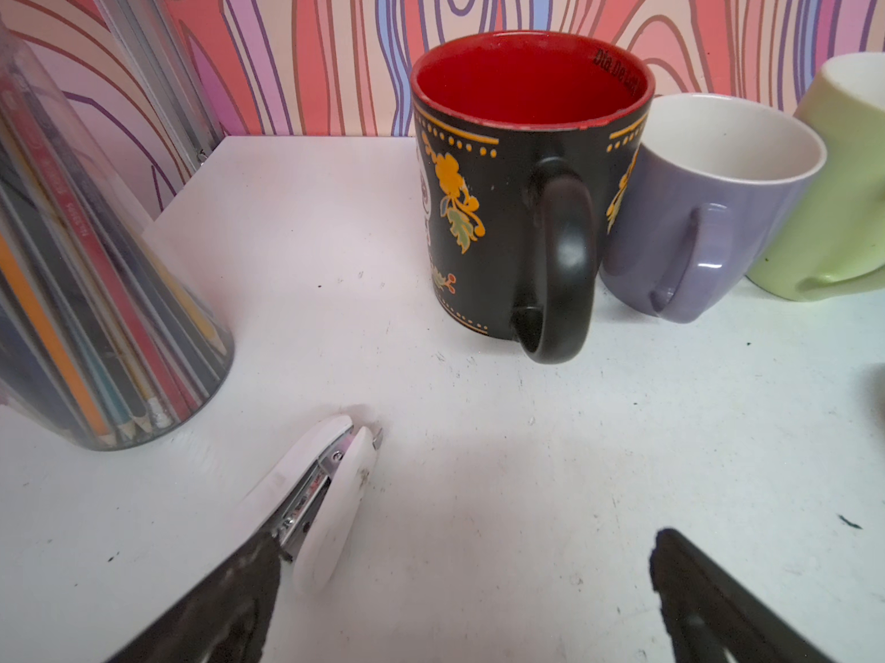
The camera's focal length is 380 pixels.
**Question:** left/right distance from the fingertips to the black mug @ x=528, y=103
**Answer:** Roughly 3.8 cm right for the black mug @ x=528, y=103.

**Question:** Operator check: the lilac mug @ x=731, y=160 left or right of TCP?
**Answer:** That's right.

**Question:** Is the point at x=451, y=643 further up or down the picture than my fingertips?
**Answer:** In the picture, the point at x=451, y=643 appears further down.

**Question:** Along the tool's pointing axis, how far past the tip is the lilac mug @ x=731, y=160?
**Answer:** Looks like 17.1 cm.

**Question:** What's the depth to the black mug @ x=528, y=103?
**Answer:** That's 21.5 cm.

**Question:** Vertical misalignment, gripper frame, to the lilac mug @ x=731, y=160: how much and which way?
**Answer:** Offset is 7.4 cm up.

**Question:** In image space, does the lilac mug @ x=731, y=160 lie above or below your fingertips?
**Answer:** The lilac mug @ x=731, y=160 appears above the fingertips in the photo.

